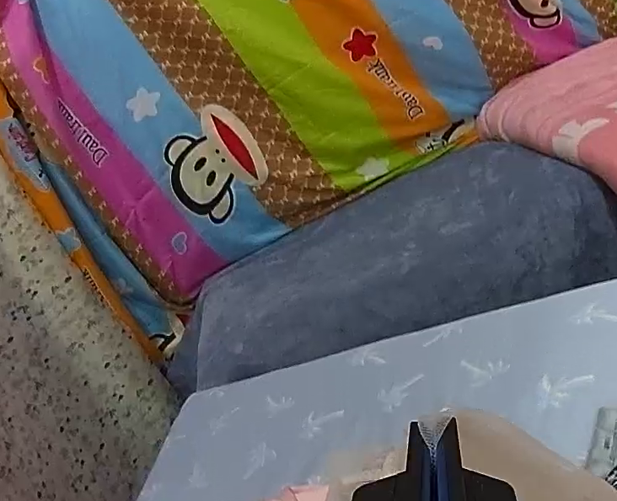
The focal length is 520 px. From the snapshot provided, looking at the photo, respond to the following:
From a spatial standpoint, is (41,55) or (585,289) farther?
(41,55)

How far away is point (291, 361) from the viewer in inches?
28.68

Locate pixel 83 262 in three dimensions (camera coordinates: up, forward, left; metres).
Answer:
(-0.011, 0.967, 0.449)

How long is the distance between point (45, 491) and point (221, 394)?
367 mm

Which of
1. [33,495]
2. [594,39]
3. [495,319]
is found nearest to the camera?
[495,319]

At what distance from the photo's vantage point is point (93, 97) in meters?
0.90

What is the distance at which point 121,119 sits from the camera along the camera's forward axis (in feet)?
3.04

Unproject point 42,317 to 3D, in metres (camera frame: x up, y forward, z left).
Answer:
(-0.106, 0.900, 0.514)

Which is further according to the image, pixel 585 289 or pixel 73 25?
pixel 73 25

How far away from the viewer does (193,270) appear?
3.521 ft

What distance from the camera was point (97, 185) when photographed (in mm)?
939

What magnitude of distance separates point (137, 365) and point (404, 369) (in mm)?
668

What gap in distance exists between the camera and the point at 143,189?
98.2 centimetres

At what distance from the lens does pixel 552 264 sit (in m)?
0.72

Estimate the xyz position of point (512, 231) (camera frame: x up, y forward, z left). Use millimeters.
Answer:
(31, 726, -296)

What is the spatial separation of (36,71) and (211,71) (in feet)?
1.10

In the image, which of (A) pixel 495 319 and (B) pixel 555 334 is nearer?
(B) pixel 555 334

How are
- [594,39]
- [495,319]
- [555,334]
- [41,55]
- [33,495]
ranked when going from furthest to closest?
[594,39] > [41,55] > [33,495] > [495,319] > [555,334]

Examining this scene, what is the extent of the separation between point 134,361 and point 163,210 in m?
0.30

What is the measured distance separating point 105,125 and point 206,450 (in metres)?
0.63

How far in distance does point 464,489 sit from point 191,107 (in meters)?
0.96

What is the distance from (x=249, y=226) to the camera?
3.470 feet

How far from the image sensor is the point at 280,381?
64.0cm
